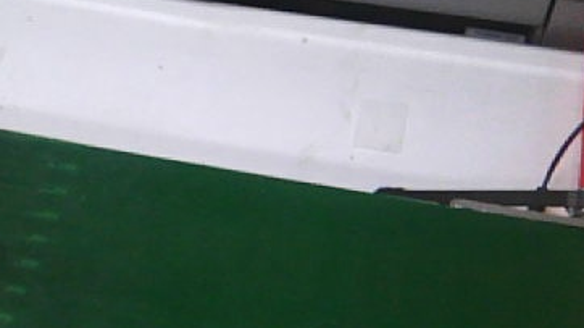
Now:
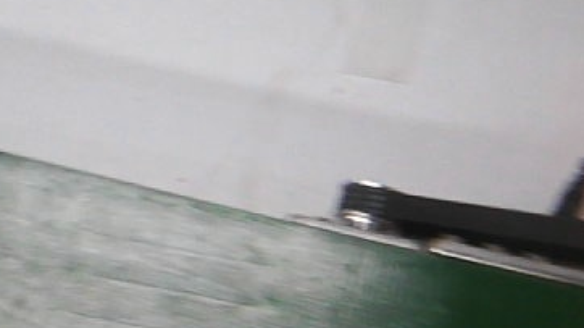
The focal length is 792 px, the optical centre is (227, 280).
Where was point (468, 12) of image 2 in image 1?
[437, 111]
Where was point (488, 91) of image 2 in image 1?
[458, 157]
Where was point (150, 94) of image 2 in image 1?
[211, 160]
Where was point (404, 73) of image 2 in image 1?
[397, 147]
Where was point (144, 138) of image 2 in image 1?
hidden
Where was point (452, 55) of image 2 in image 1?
[430, 136]
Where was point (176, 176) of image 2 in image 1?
hidden
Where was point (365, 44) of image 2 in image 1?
[367, 130]
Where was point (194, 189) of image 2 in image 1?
hidden
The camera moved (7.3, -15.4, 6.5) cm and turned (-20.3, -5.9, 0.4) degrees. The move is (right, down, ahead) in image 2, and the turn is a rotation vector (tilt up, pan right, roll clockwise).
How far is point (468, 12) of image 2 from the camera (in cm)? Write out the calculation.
Match in image 1: (437, 111)
Lens distortion: small
With the camera's turn undone = (437, 111) rotated by (20.3, 5.9, -0.4) degrees = (568, -238)
Disparity in y = -238 - 12 = -250 px
Pixels from centre = -238 - 280 = -518 px
Depth = (focal length * move down - pixels from centre * move ahead) / disparity = (792 * (-15.4) - (-518) * 6.5) / (-250) = (-12196.8 - (-3367)) / (-250) = -8829.8 / (-250) = 35.3 cm
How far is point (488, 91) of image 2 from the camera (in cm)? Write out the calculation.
Match in image 1: (458, 157)
Lens distortion: small
With the camera's turn undone = (458, 157) rotated by (20.3, 5.9, -0.4) degrees = (587, -176)
Disparity in y = -176 - 91 = -267 px
Pixels from centre = -176 - 280 = -456 px
Depth = (focal length * move down - pixels from centre * move ahead) / disparity = (792 * (-15.4) - (-456) * 6.5) / (-267) = (-12196.8 - (-2964)) / (-267) = -9232.8 / (-267) = 34.6 cm
